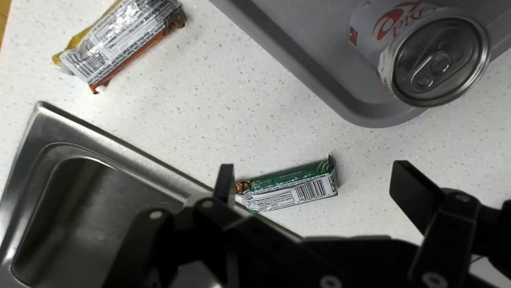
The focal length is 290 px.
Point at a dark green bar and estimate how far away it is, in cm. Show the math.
Location: (291, 186)
Edge pixels: (282, 169), (292, 205)
Span in the image = sqrt((292 - 282)^2 + (205 - 169)^2) = 37 px
True span ≈ 4.5 cm
Depth = focal length * true span / span in the image = 290 * 4.5 / 37 = 35.3 cm
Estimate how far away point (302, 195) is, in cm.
33.7
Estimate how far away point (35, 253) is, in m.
0.455
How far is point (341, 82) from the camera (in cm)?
28.1
